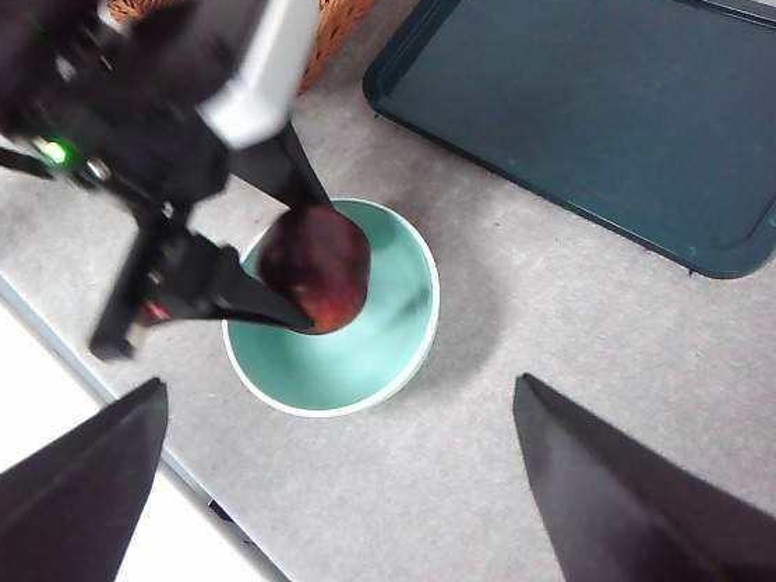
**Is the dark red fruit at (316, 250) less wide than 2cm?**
nope

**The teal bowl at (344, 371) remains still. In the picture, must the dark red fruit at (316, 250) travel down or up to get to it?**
down

